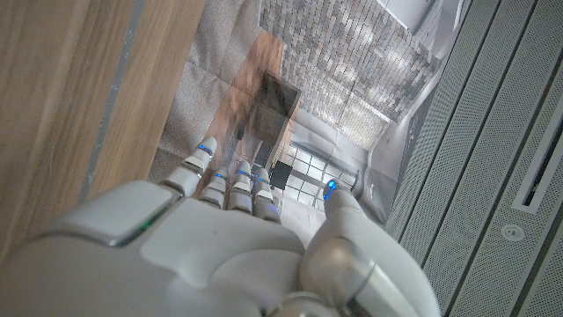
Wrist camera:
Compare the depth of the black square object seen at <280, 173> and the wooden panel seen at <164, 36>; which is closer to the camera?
The wooden panel is nearer.
